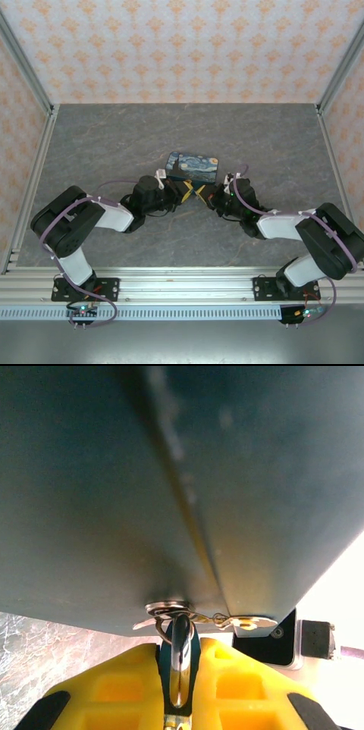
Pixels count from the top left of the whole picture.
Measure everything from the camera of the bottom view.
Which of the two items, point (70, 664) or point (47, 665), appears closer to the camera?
point (47, 665)

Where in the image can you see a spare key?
[251, 624]

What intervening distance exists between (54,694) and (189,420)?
0.195 feet

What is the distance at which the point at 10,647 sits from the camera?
13.2cm

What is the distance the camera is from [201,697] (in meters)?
0.061

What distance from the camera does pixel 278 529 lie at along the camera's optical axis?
0.054m

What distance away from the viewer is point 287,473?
0.138 feet

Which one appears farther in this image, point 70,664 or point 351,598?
point 351,598

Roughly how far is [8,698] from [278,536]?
14.8cm

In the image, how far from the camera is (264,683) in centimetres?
6.6

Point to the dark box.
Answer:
[161,479]

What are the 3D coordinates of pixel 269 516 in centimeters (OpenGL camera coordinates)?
(1.5, 0.5, -5.1)

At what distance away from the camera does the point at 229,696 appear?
70mm

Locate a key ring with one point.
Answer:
(170, 608)

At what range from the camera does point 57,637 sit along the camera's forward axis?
0.163 metres

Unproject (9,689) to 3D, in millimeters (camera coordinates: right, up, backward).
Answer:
(-81, -67, -136)

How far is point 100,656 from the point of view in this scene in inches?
8.60

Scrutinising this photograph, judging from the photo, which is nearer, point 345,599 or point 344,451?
point 344,451

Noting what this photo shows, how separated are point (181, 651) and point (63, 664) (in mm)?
132

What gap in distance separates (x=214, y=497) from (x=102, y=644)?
0.651 ft

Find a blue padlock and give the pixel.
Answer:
(178, 669)
